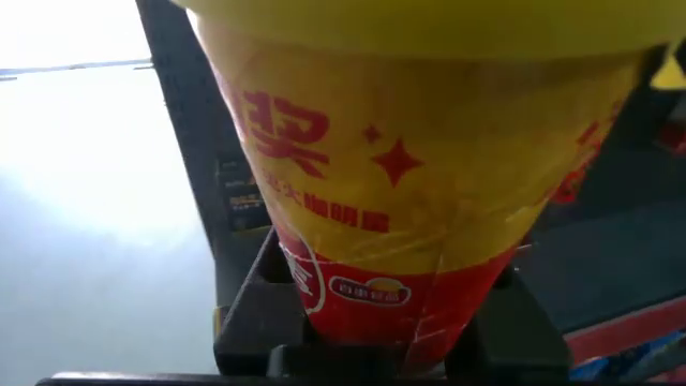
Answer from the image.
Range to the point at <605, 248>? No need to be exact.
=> Its depth is about 54 centimetres.
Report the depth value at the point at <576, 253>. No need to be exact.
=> The camera is 53 centimetres from the point at <576, 253>.
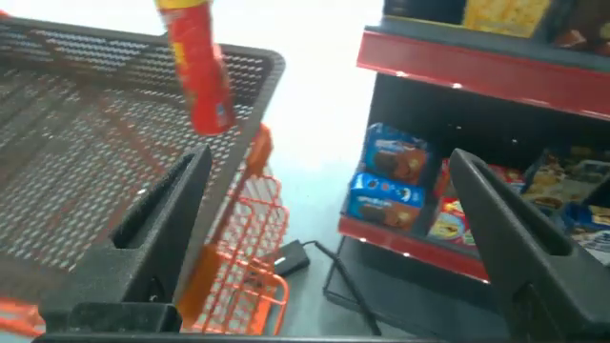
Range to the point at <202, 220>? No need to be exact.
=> Its depth is about 26 centimetres.
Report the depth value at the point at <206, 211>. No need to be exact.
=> The camera is 26 centimetres from the point at <206, 211>.
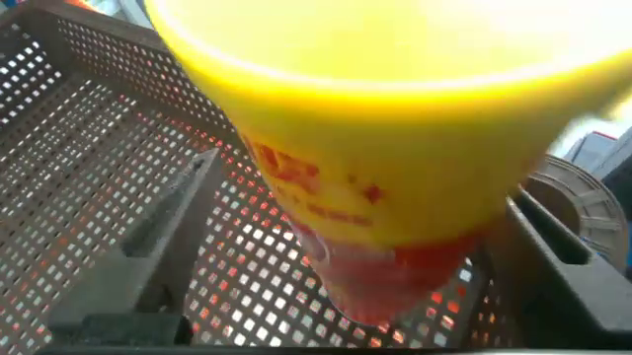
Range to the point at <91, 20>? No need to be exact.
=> Its depth is about 31 centimetres.
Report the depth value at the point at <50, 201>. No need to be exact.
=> The camera is 31 centimetres from the point at <50, 201>.
